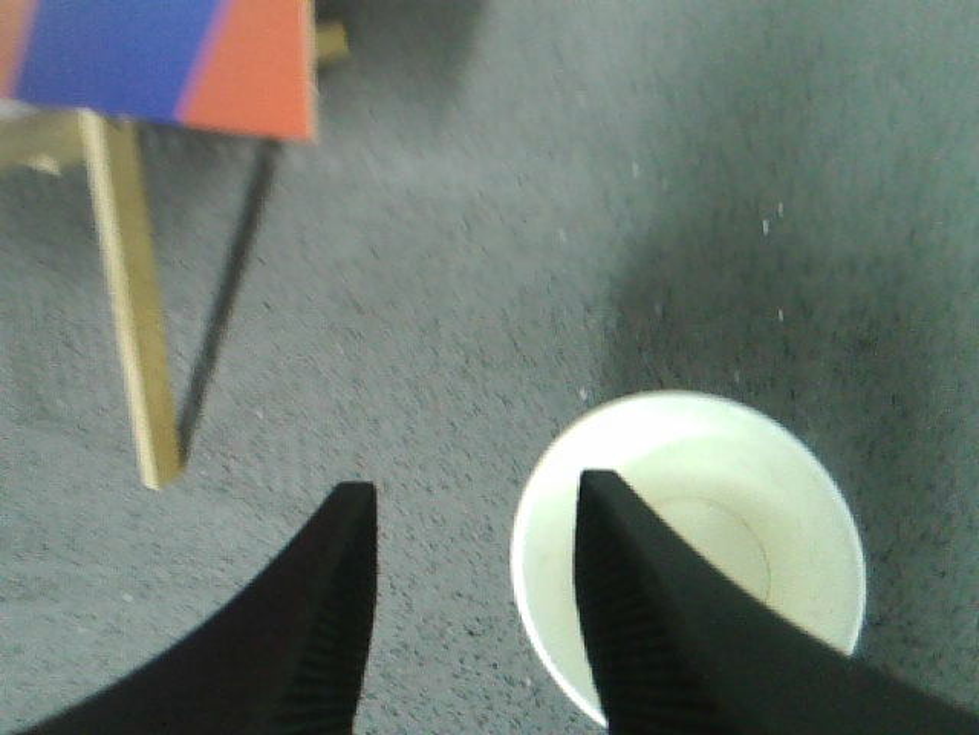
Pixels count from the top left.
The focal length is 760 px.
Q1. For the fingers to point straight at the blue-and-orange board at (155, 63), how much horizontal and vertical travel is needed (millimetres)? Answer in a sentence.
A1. Correction is 111 mm left and 62 mm up.

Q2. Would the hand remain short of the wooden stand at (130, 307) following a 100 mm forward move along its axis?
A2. yes

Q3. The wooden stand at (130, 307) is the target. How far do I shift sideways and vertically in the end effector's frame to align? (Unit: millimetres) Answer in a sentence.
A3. To center the wooden stand at (130, 307) on the tool axis, the gripper moves 147 mm left and 40 mm down.

